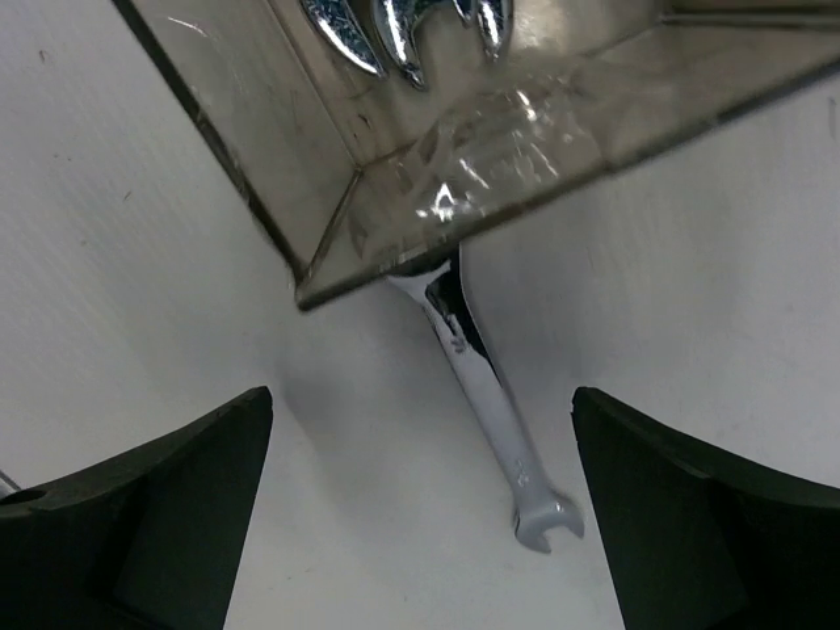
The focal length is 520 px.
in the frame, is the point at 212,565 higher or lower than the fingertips Lower
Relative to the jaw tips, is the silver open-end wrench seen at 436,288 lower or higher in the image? Higher
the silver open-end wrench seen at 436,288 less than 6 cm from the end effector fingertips Yes
